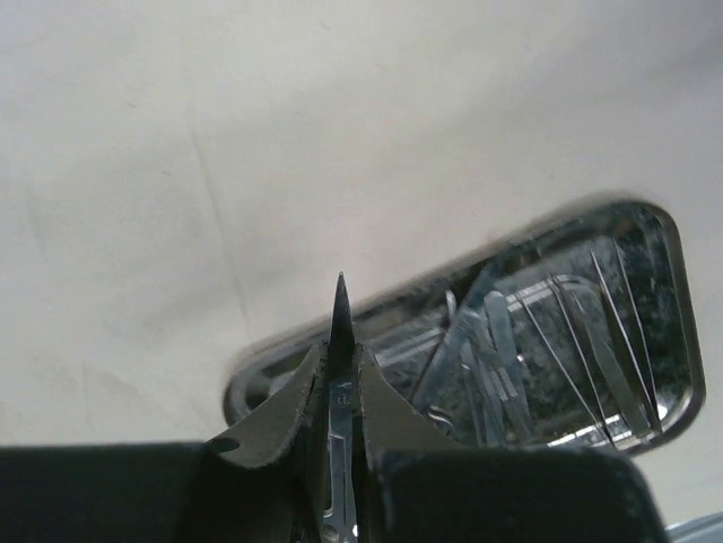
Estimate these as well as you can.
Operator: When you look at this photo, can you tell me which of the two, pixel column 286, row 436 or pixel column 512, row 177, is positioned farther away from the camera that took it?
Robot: pixel column 512, row 177
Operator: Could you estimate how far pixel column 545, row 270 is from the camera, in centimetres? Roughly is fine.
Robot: 22
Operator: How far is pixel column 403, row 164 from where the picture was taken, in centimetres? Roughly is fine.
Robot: 20
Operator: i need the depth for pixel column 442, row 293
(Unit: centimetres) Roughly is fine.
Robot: 22
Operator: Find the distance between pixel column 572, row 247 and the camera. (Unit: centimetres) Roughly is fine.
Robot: 22
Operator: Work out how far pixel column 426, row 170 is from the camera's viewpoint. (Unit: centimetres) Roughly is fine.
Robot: 20
